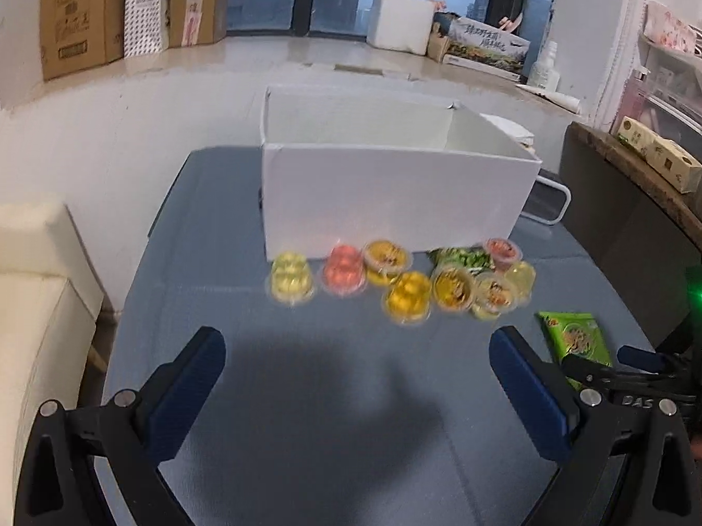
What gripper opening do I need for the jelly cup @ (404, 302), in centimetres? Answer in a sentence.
To grasp the jelly cup @ (404, 302), the gripper must open about 3.9 centimeters.

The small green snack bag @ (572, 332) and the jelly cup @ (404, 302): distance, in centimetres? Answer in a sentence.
As the crow flies, the small green snack bag @ (572, 332) to the jelly cup @ (404, 302) is 17.6 centimeters.

